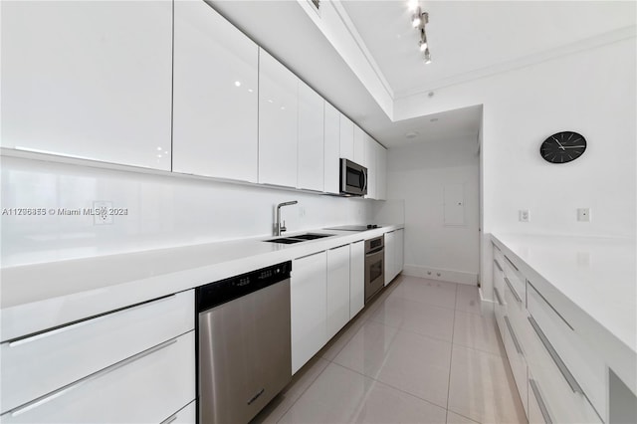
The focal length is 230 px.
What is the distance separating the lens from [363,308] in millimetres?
2539

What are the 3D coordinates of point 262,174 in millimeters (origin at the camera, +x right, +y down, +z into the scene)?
(-394, -261, 1595)

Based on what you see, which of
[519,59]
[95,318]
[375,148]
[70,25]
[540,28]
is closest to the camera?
[95,318]

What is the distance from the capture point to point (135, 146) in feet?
3.23

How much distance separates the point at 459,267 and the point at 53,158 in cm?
442

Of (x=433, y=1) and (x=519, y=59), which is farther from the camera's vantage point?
(x=519, y=59)

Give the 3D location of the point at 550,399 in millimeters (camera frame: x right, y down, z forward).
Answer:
(854, 689, 836)

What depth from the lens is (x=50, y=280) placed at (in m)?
0.71

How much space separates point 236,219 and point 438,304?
2.56 metres

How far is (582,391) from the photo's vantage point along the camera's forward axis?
2.00 ft

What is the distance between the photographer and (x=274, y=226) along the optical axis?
6.72ft

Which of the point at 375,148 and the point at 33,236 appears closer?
the point at 33,236

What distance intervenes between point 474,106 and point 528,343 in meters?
2.46

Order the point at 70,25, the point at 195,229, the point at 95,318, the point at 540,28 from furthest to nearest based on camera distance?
the point at 540,28, the point at 195,229, the point at 70,25, the point at 95,318

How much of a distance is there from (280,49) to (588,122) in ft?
9.37

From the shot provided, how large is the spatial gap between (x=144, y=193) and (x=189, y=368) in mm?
900

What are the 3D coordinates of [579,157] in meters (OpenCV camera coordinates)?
(2.47, -0.51, 2.15)

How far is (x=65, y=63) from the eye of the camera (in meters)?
0.80

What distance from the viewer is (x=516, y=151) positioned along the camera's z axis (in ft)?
7.90

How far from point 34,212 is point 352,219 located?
10.4 ft

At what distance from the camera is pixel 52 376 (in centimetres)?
57

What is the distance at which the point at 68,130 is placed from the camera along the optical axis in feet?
2.68

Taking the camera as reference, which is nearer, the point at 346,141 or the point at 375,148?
the point at 346,141
